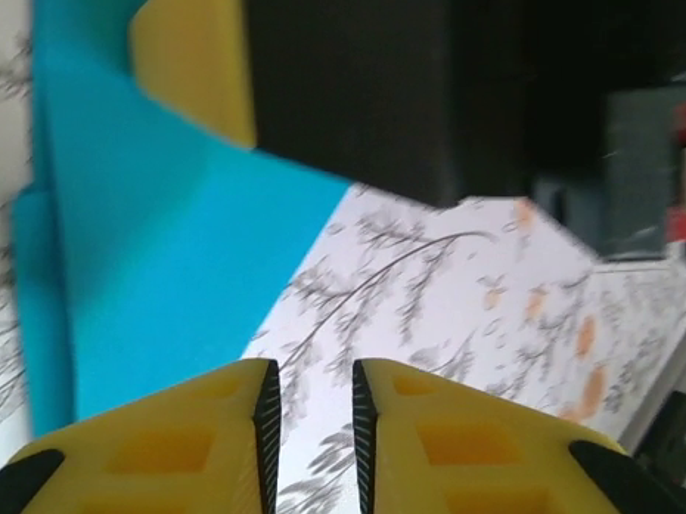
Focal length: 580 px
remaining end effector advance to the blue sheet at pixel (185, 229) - 4.7 cm
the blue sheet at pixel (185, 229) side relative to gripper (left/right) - Left
